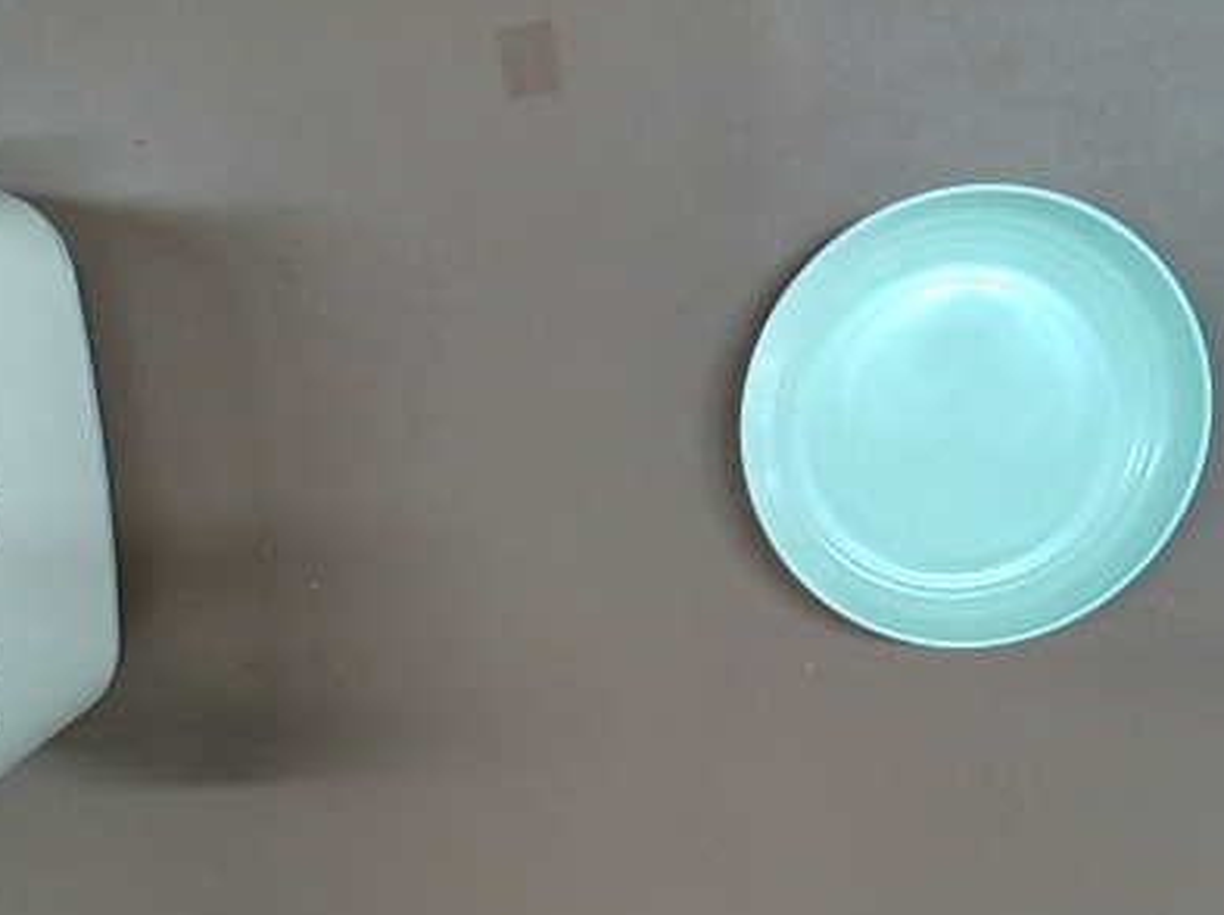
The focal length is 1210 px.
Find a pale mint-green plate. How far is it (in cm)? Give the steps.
Position in the image: (979, 381)
Edge pixels: (742, 415), (1209, 415)
Size in pixels = 1209 - 742 = 467 px
True size ≈ 19.9 cm
Depth = focal length × true size / size in pixels = 1210 × 19.9 / 467 = 51.6 cm
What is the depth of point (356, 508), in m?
0.565
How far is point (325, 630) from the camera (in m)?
0.578
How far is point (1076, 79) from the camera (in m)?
0.507
